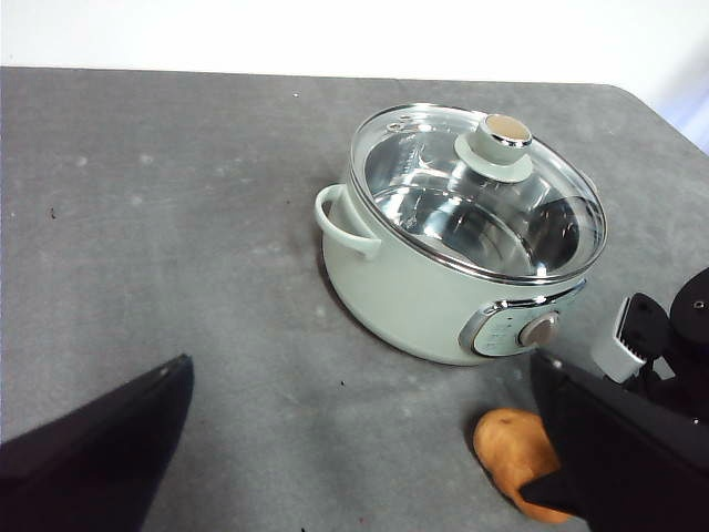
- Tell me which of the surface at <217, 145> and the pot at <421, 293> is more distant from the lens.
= surface at <217, 145>
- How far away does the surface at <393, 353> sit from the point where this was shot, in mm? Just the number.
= 475
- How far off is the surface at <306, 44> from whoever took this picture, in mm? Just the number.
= 763
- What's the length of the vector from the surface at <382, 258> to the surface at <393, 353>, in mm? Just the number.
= 116
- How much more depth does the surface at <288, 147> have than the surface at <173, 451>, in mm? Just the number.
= 530
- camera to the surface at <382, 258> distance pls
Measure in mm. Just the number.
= 400
